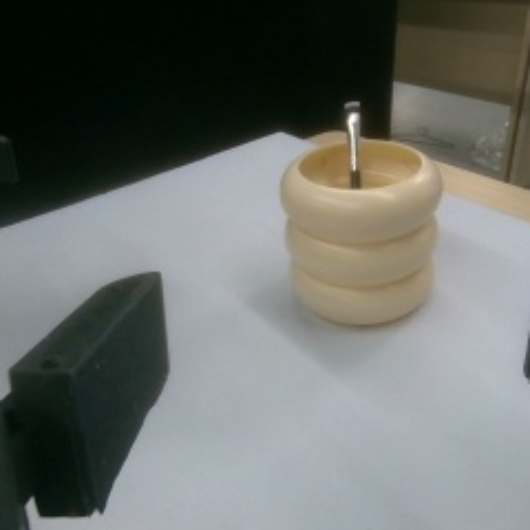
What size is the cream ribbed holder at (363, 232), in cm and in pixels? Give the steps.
Real size ~ 12.5 cm
Opposite edges: (361, 146), (361, 323)
Apparent size = 323 - 146 = 177 px
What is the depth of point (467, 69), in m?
1.819
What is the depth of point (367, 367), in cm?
29.5
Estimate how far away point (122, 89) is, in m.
0.853
